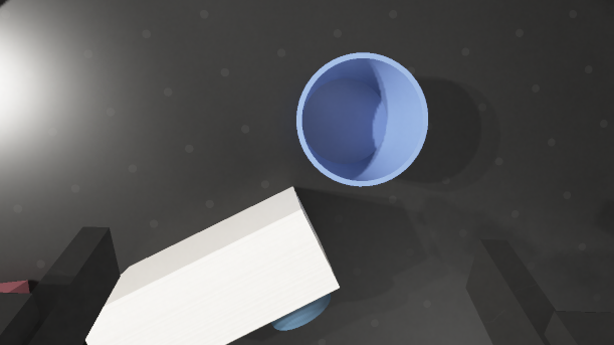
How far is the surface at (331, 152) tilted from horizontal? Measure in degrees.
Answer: 0
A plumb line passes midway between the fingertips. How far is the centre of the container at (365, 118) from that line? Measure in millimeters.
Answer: 47
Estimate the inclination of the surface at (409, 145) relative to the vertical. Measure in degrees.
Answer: 4
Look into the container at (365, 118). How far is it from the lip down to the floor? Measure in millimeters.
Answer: 42
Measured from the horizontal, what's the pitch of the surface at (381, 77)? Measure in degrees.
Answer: 85
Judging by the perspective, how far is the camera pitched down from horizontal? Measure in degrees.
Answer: 82
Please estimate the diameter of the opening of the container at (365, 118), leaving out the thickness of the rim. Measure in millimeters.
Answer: 52
